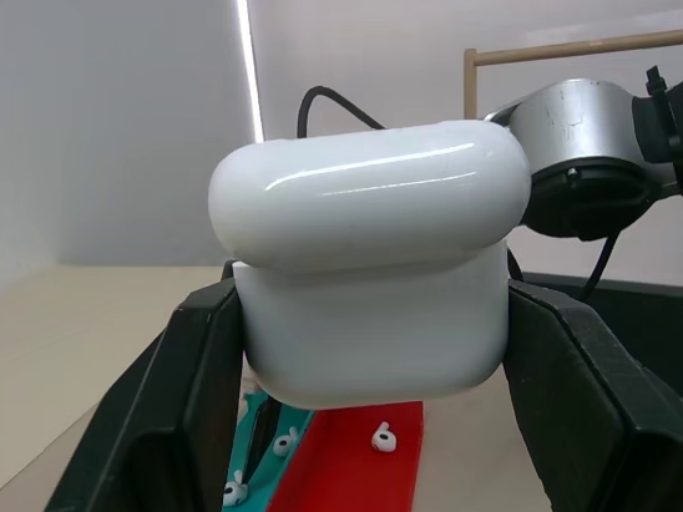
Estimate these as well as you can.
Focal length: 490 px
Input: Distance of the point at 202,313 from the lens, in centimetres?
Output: 8.2
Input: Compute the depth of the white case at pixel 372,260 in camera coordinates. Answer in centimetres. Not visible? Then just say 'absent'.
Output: 8.1
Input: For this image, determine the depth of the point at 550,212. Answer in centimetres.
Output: 26.5
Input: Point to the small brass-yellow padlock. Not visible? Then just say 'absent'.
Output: absent
